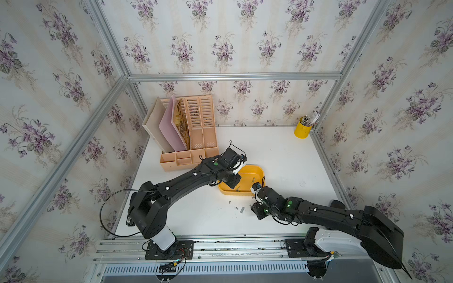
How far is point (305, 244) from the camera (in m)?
0.681
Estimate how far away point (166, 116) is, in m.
0.873
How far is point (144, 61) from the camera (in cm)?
91.9
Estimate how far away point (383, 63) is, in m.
0.758
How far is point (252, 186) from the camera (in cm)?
79.1
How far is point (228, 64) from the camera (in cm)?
95.3
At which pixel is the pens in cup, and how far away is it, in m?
(310, 121), 1.093 m
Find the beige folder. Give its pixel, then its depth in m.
(152, 122), 0.848 m
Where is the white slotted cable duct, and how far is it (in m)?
(107, 271), 0.701 m
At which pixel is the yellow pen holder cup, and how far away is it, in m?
(302, 131), 1.115 m
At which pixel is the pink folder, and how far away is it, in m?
(177, 144), 0.974 m
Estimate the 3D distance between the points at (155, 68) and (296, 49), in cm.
75.8
